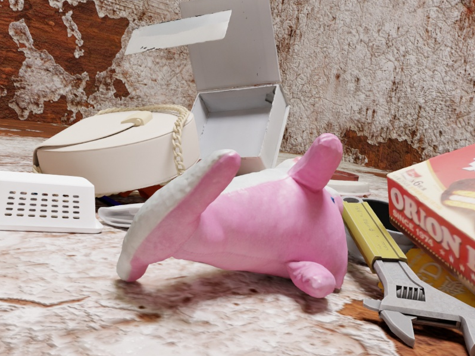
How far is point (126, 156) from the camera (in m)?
0.716
